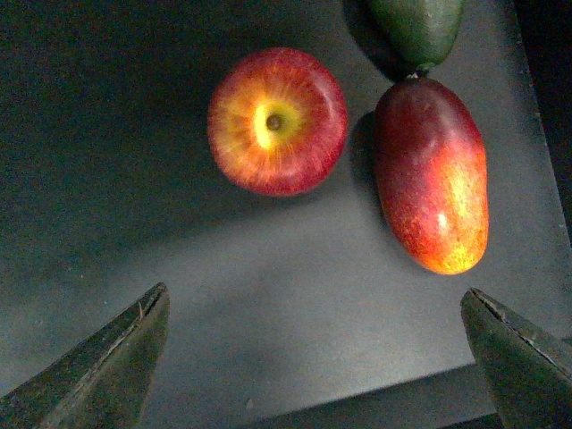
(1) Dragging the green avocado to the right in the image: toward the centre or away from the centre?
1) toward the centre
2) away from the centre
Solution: 2
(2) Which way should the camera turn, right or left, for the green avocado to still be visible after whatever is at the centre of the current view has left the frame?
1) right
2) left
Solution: 1
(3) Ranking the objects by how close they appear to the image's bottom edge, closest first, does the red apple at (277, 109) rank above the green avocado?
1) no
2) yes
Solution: 2
